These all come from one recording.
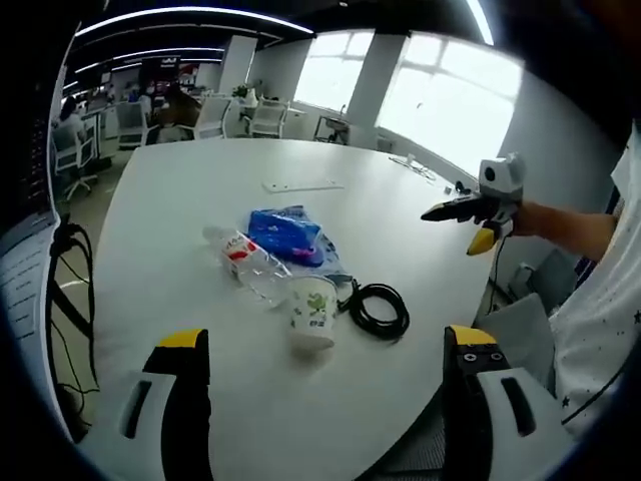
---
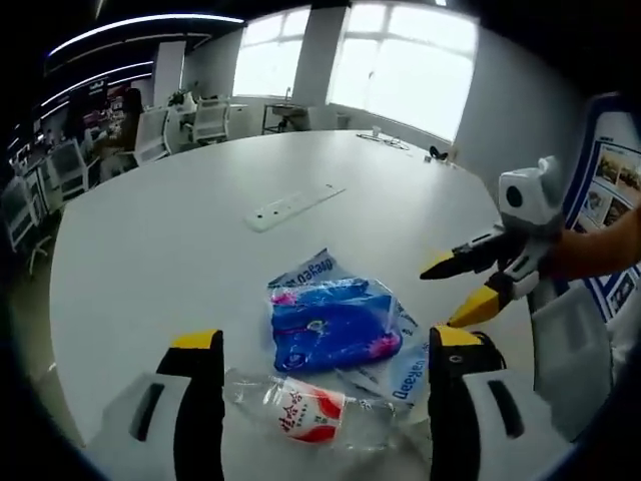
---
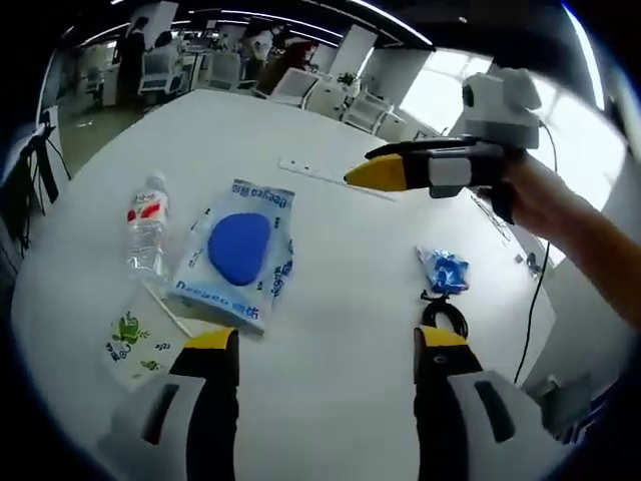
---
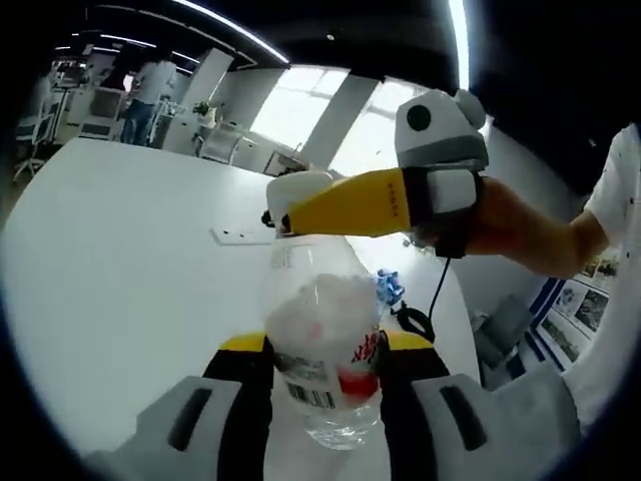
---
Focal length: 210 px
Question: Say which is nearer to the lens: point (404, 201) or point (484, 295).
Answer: point (404, 201)

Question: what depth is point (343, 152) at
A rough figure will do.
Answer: 2.85 m

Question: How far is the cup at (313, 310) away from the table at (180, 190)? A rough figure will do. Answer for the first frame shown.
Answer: 0.46 m

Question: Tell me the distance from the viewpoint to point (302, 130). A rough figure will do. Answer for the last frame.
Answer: 3.22 m

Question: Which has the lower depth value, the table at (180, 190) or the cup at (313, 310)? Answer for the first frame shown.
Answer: the cup

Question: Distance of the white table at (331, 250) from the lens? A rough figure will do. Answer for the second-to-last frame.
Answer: 0.31 m

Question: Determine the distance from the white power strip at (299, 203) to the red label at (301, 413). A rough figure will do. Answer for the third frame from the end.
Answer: 0.39 m

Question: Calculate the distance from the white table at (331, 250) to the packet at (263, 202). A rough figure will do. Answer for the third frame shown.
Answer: 0.12 m

